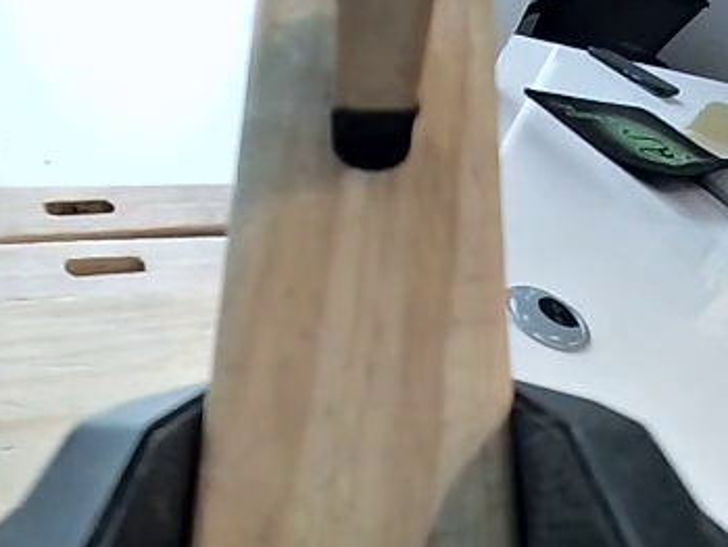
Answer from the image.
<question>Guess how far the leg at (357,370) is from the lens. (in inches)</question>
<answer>It's roughly 3.4 inches from the lens.</answer>
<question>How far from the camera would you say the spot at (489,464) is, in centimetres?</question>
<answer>Depth: 8.4 centimetres.</answer>
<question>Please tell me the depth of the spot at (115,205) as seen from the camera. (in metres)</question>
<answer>Its depth is about 0.293 metres.</answer>
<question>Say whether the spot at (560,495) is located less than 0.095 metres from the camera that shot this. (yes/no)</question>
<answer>Yes</answer>
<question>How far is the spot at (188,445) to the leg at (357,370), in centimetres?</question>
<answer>Roughly 2.5 centimetres in a straight line.</answer>
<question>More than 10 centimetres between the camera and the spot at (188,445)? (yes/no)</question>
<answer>No</answer>
